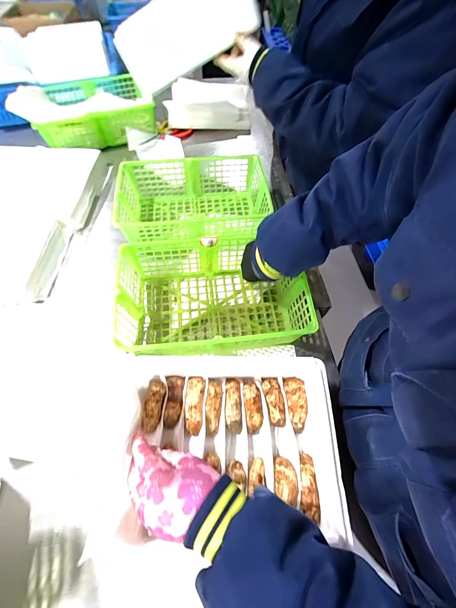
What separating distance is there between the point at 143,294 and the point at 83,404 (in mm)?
243

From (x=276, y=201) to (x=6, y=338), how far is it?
689 millimetres

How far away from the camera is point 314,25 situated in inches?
18.46

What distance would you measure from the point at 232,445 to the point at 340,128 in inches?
22.51

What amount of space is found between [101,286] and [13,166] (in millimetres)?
496

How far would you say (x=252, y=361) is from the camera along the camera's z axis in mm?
413

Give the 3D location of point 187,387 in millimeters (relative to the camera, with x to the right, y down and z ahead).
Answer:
(-62, 131, 410)

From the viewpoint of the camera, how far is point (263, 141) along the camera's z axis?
2.750ft

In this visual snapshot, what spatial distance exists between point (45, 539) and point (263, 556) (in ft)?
1.269

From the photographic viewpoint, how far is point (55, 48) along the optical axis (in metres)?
0.892

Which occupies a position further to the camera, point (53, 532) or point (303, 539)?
point (53, 532)

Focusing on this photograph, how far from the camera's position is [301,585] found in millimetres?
188

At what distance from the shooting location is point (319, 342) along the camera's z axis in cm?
53.8

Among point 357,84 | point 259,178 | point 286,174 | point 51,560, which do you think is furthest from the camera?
point 286,174

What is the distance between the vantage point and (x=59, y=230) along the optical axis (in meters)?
0.622

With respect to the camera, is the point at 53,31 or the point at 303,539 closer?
the point at 303,539

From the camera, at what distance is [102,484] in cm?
44.2

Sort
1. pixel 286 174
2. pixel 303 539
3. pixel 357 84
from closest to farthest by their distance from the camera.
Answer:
pixel 303 539
pixel 357 84
pixel 286 174

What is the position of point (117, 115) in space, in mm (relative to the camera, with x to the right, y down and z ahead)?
(-305, -520, 726)

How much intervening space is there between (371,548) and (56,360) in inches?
24.54

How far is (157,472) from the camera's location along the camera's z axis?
261mm

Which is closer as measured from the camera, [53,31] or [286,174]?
[286,174]

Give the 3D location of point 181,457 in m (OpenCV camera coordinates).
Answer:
(-0.051, 0.170, 0.291)
